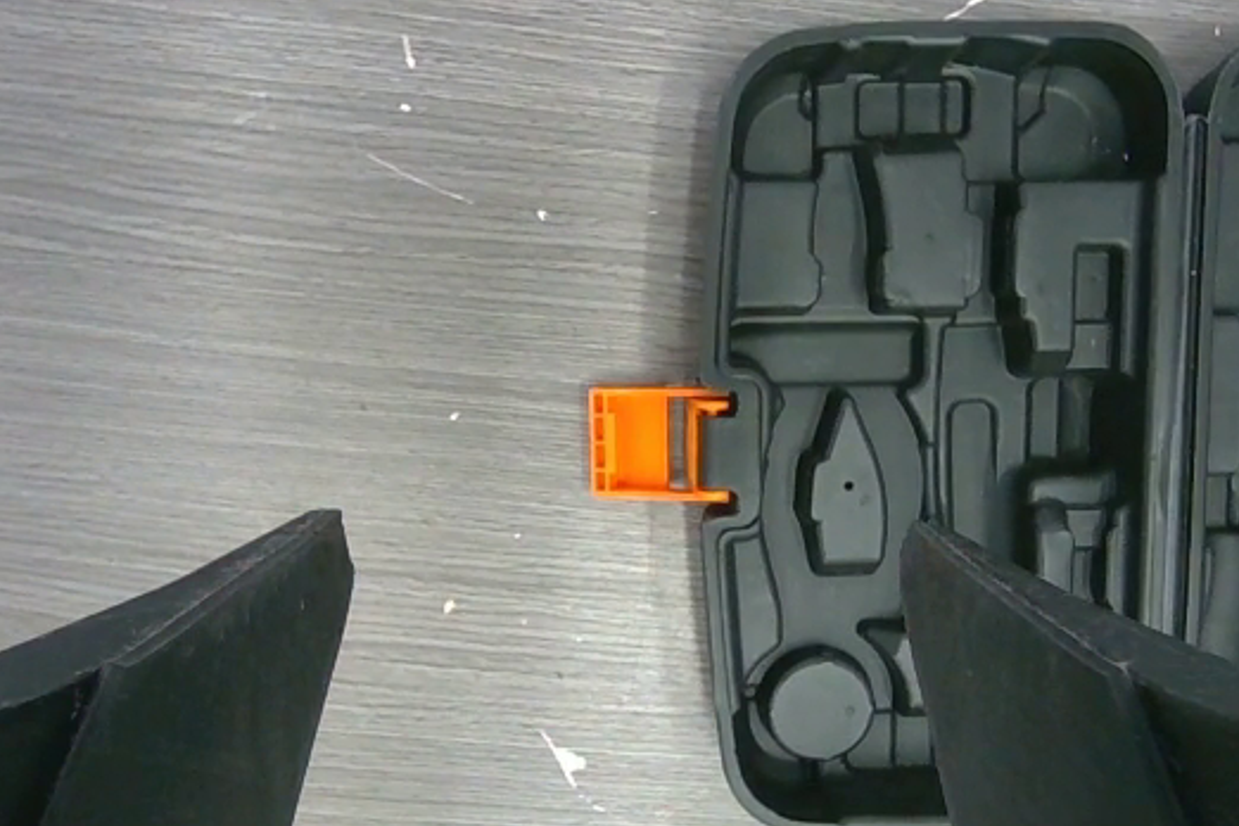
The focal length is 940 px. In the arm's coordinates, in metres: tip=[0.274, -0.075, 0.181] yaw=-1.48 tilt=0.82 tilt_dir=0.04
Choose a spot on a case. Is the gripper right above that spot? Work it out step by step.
Case: pixel (945, 402)
Going straight down, the gripper lands at: (601, 451)
Offset right in the image ≈ 0.113 m
Offset up in the image ≈ 0.018 m
Image right, in the arm's axes = (cos(yaw), sin(yaw)) = (cos(-1.48), sin(-1.48)) = (0.091, -0.996)
Image up, in the arm's axes = (-sin(yaw), cos(yaw)) = (0.996, 0.091)
Move = offset right * image right + offset up * image up = 0.113 * (0.091, -0.996) + 0.018 * (0.996, 0.091) = (0.028, -0.111) m
New position = tip + move = (0.274, -0.075) + (0.028, -0.111) = (0.302, -0.186) m
Length of the move = sqrt(0.028^2 + (-0.111)^2) = 0.114 m
Lined up (within 0.02 m)? 0.114 >= 0.02, so no
